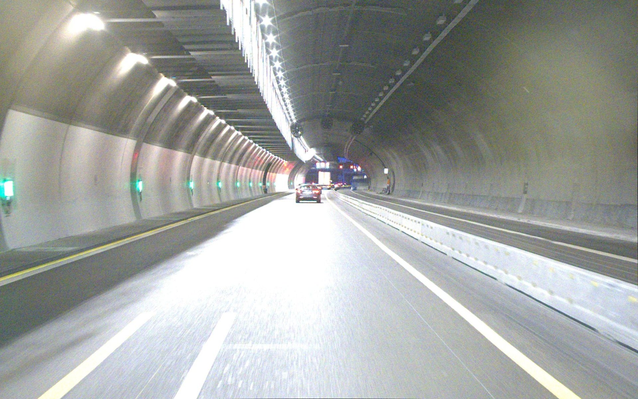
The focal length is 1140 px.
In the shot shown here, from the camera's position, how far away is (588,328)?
11739 mm

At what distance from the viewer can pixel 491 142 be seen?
64178 millimetres

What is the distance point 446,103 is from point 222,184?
59.7 feet

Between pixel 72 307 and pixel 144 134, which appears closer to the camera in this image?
pixel 72 307

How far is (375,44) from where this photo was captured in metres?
55.2

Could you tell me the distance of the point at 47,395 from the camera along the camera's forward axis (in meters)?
7.98

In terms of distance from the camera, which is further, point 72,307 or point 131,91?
point 131,91

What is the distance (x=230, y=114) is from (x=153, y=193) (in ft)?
56.5

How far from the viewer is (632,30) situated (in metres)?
30.3

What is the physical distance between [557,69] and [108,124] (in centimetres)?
1605

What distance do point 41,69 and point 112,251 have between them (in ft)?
13.4

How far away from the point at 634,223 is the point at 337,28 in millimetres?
18286

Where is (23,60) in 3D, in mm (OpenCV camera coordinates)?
(-5848, -2675, 22717)

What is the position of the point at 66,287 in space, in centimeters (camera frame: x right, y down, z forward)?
(-352, 128, 1603)

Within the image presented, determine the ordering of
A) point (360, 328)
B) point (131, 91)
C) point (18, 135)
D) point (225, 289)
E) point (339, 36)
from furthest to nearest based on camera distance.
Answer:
1. point (339, 36)
2. point (131, 91)
3. point (18, 135)
4. point (225, 289)
5. point (360, 328)

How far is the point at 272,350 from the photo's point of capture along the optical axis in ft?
33.2

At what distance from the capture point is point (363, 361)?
9.50 metres

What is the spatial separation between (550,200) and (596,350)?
40.0 meters

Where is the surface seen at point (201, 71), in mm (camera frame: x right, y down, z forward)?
(-3835, -4100, 37903)

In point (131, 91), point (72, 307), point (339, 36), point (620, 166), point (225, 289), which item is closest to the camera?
point (72, 307)

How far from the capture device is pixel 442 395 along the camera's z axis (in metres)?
8.04

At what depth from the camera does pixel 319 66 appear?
64586 millimetres

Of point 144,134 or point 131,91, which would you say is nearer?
point 131,91
